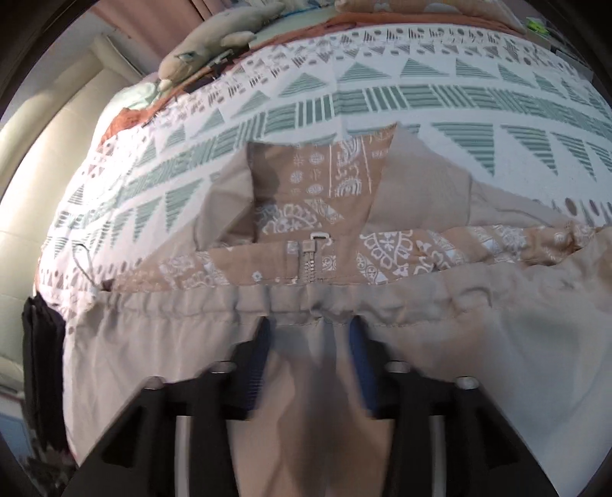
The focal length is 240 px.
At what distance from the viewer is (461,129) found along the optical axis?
0.497ft

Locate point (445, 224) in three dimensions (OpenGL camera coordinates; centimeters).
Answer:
(8.2, 2.3, -12.3)

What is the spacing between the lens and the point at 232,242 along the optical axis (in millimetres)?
160

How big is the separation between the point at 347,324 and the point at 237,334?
0.065m

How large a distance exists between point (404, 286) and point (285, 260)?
6.9 centimetres

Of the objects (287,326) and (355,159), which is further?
(355,159)

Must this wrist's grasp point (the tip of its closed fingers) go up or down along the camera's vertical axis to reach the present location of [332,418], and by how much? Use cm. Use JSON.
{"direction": "down", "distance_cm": 4.3}

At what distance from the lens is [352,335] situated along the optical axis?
103 mm

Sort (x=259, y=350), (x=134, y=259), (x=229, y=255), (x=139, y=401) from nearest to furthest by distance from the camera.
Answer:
(x=139, y=401) → (x=259, y=350) → (x=229, y=255) → (x=134, y=259)

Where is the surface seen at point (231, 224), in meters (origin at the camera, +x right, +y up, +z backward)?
(-0.055, 0.027, -0.159)

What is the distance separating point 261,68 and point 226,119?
17.2 centimetres

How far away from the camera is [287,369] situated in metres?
0.117

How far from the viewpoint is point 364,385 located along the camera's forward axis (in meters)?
0.076

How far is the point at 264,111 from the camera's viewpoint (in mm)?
248

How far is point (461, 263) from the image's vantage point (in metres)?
0.109

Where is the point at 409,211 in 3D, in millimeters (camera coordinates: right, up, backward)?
(61, 32, -132)

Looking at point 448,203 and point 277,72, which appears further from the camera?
point 277,72

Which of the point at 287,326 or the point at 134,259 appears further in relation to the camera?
the point at 134,259

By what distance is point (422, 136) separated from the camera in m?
0.163

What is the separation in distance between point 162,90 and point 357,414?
3.543 feet

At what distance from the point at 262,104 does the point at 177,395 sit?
324 millimetres

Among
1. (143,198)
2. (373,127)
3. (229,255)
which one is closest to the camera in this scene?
(229,255)

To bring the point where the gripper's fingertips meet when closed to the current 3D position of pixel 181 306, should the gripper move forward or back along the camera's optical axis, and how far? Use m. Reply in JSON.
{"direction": "forward", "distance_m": 0.025}

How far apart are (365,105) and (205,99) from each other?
1.158 feet

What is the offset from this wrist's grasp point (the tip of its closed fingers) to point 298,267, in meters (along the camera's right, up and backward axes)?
(-0.008, 0.034, -0.008)

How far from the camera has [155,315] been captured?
0.165m

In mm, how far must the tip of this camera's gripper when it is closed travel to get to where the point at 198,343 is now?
77
